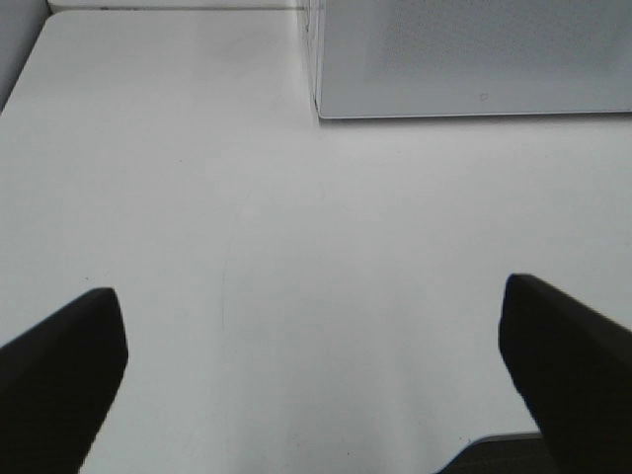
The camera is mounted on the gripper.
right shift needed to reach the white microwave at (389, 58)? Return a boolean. True
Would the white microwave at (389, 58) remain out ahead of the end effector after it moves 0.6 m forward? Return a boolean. False
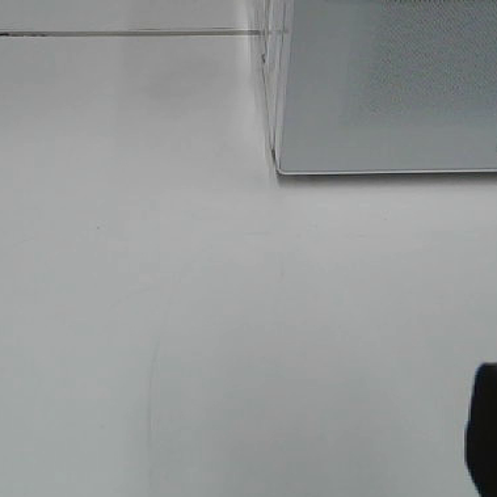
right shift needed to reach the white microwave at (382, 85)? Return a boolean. True
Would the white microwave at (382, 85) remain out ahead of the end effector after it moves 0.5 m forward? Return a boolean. False
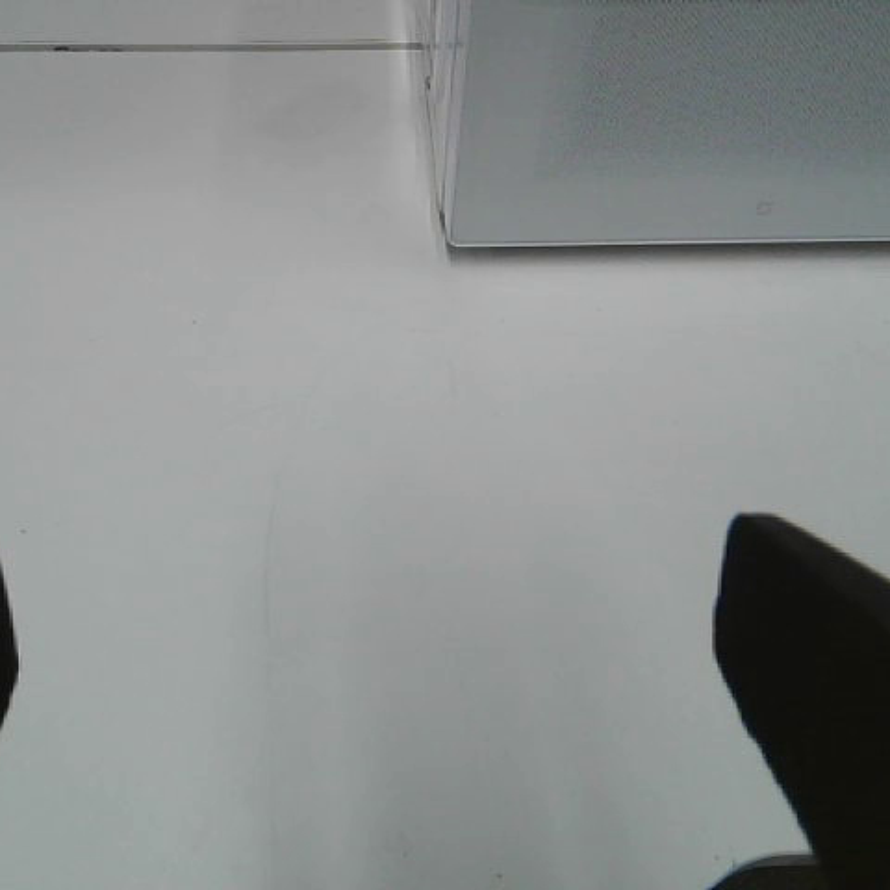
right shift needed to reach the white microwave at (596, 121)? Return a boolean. True
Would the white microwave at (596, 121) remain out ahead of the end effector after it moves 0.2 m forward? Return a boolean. True
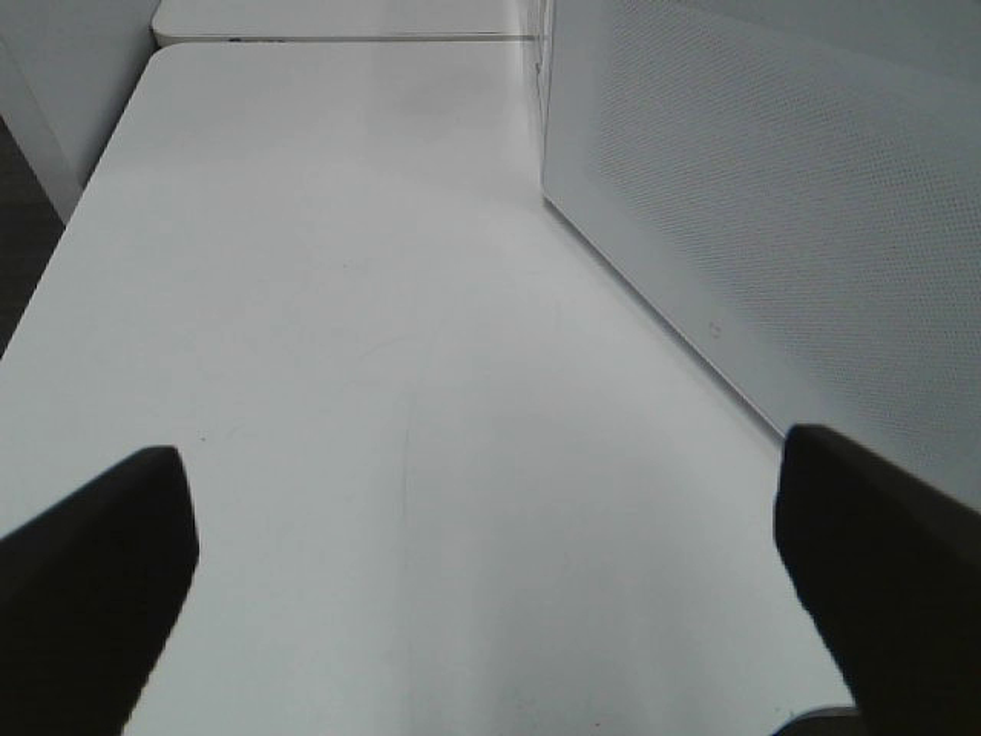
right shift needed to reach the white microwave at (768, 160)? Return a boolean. True
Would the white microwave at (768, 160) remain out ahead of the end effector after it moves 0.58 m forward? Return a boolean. False
